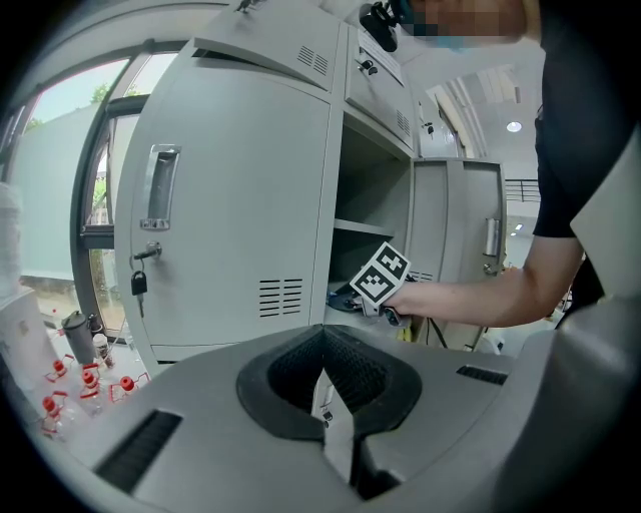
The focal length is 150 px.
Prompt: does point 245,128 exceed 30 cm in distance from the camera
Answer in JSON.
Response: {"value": false}

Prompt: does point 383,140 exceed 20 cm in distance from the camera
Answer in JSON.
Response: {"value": true}

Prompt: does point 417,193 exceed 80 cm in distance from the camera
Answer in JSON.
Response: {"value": false}

